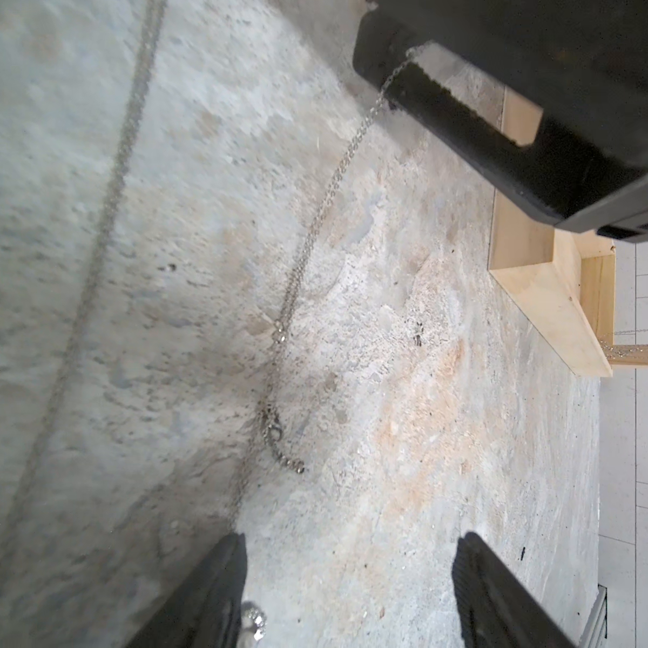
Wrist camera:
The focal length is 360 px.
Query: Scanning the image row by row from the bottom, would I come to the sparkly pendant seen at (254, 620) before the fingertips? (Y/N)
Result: Y
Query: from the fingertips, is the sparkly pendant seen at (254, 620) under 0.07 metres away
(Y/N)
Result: Y
